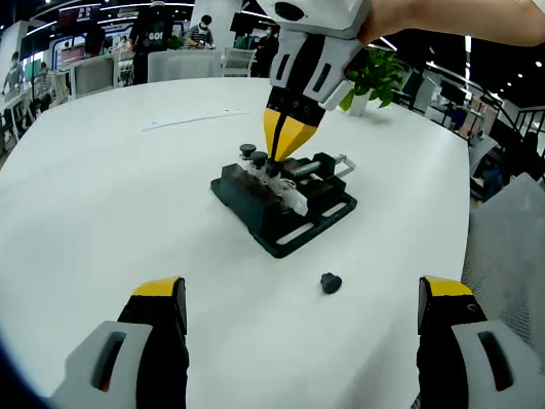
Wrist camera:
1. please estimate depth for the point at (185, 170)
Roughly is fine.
297mm.
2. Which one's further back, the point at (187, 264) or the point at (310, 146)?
The point at (310, 146).
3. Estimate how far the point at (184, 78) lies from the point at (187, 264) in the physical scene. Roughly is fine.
1151mm.
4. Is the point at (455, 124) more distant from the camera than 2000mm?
Yes.
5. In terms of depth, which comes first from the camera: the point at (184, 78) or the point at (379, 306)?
The point at (379, 306).
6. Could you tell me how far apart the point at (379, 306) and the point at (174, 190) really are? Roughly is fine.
264mm.
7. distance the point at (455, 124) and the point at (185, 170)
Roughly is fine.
5361mm.
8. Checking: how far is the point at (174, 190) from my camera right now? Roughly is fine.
259mm.
